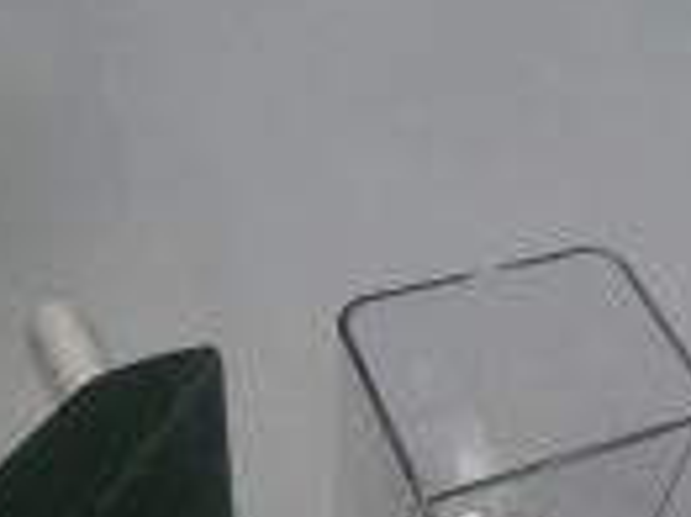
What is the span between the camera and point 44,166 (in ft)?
1.29

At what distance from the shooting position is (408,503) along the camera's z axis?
191 millimetres

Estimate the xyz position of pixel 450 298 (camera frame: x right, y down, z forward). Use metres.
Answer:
(0.021, 0.008, 0.224)

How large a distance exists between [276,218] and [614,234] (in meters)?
0.11

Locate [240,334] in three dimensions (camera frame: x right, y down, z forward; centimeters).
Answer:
(-3.0, 2.3, 34.6)

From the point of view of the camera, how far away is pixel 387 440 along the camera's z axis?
195 millimetres

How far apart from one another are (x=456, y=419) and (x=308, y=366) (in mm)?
103

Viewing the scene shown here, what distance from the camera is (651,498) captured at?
22.2 cm

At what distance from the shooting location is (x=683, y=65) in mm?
460

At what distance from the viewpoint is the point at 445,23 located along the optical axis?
46.9 cm

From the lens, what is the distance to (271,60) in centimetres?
44.4

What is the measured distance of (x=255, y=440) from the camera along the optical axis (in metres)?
0.32

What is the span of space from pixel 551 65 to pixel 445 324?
0.25 meters

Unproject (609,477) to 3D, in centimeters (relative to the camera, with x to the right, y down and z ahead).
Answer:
(5.1, 4.2, 21.5)

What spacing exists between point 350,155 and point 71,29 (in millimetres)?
120

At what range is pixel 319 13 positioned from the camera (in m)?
0.47
